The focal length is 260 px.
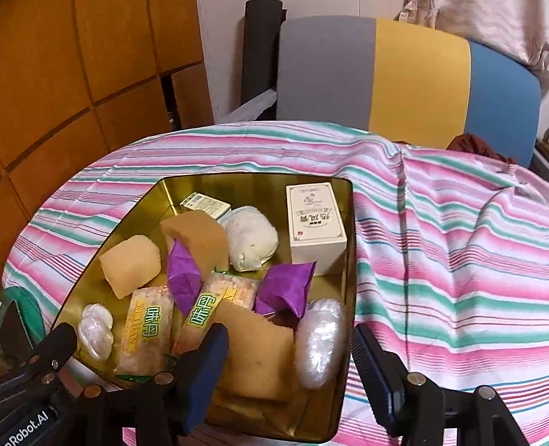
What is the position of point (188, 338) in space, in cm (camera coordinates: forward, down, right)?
(18.3, 9.1, -7.1)

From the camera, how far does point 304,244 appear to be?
22.2cm

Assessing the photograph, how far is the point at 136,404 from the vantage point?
0.191 ft

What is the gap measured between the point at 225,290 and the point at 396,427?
189 mm

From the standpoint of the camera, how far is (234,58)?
116.3cm

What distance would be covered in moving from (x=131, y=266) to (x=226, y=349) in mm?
193

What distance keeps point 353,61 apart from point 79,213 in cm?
97.2

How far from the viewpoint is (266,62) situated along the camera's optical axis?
97.1 centimetres

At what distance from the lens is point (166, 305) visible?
8.50 inches

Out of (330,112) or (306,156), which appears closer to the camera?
(306,156)

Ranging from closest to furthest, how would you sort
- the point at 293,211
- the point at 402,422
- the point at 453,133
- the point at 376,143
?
the point at 402,422 < the point at 293,211 < the point at 376,143 < the point at 453,133

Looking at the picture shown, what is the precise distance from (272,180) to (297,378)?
237mm

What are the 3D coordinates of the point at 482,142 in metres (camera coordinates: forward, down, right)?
(0.551, -0.267, 0.606)

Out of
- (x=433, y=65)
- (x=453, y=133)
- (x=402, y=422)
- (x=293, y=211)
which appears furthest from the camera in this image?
(x=453, y=133)

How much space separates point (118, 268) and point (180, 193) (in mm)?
162

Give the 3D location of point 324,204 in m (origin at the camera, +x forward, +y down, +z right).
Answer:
(0.260, -0.020, 0.051)

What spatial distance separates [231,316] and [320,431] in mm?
111

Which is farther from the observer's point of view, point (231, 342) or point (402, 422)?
point (231, 342)

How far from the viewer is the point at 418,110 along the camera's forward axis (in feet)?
2.561

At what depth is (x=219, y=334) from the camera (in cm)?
9.9

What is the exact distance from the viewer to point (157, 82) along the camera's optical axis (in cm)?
92.7

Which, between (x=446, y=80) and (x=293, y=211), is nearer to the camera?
(x=293, y=211)

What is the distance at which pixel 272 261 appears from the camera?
0.277m
